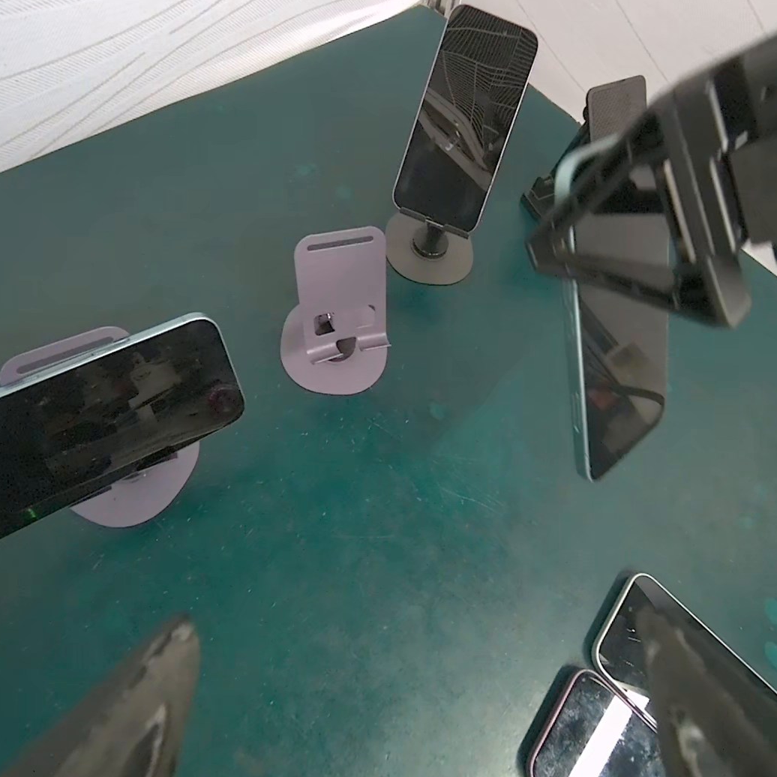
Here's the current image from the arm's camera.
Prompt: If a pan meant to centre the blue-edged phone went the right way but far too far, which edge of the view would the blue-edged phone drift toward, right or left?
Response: left

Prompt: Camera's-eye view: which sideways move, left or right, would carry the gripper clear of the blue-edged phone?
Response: left

